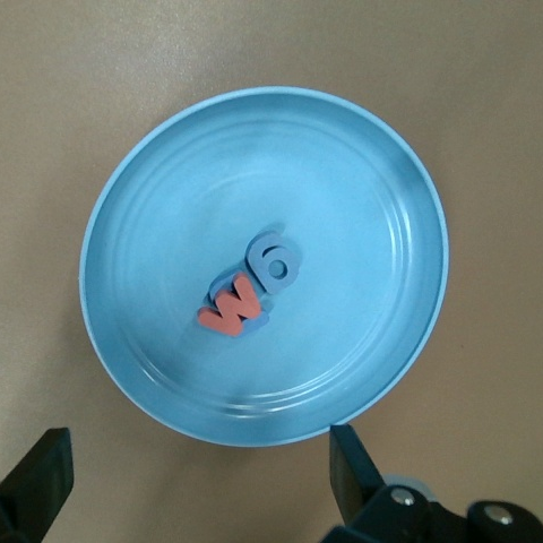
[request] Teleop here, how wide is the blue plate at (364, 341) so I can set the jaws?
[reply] 19.4 centimeters or so.
